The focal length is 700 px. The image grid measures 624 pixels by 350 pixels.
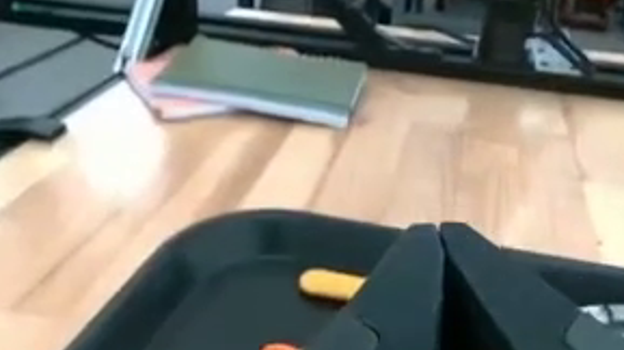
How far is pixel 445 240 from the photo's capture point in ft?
0.32

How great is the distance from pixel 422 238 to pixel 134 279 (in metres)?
0.26

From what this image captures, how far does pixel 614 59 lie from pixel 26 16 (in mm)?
680

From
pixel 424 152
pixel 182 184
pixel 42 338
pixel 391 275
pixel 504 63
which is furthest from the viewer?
pixel 504 63

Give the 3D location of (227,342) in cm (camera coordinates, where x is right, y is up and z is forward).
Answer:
(-3.9, -7.8, 33.9)

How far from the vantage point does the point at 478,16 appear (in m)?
0.70

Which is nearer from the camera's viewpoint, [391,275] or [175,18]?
[391,275]

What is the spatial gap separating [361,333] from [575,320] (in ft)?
0.07

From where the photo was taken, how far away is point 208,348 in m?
0.34

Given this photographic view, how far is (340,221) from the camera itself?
1.325ft

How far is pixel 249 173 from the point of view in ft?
1.65

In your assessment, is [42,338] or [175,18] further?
[175,18]

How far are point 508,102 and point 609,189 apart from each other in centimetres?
17.6

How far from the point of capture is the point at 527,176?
1.685 feet

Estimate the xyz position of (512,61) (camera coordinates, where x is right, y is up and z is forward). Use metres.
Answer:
(0.208, 0.117, 0.702)

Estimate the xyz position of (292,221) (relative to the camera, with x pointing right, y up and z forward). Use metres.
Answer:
(-0.010, -0.026, 0.403)

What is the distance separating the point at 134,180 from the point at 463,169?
23.7 cm

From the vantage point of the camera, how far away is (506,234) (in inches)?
17.34

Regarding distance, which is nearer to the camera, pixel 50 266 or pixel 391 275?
pixel 391 275

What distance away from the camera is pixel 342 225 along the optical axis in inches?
15.79

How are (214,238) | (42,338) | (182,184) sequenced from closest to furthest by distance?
(42,338)
(214,238)
(182,184)

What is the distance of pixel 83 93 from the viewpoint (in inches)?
24.42

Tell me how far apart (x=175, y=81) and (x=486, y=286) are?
0.56 metres
